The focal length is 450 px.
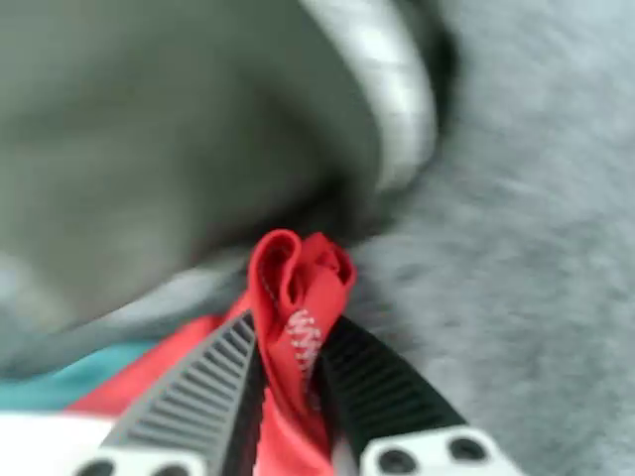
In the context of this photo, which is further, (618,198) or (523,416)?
(523,416)

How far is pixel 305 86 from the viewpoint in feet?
0.446

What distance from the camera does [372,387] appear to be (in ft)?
0.312

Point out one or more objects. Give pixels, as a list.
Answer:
- red shirt [299, 273]

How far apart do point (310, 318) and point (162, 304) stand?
80mm

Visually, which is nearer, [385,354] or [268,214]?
[385,354]

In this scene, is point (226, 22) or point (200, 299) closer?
point (226, 22)

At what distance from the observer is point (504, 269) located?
0.149m

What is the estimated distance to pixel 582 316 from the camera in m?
0.152

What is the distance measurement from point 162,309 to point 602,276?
152 mm

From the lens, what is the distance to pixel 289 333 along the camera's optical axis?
0.342 ft

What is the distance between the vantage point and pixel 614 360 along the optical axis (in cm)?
15.6

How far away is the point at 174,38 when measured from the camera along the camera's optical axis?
134 millimetres

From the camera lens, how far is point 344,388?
96 millimetres

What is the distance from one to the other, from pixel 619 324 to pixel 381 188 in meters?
0.093

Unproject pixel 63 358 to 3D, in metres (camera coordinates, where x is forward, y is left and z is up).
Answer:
(0.172, 0.096, -0.046)

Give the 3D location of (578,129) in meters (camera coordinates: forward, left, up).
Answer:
(0.135, -0.079, 0.033)

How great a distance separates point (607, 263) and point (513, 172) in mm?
44
